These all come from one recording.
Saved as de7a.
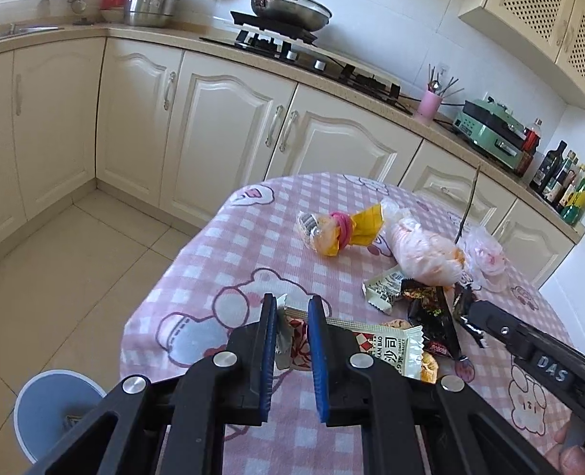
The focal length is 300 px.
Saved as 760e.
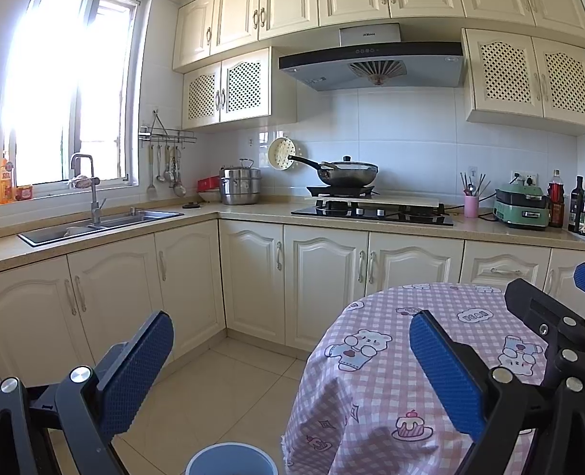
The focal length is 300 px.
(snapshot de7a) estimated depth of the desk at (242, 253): 9.2 inches
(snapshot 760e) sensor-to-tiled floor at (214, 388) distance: 49.2 inches
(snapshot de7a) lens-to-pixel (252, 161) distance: 37.3 inches
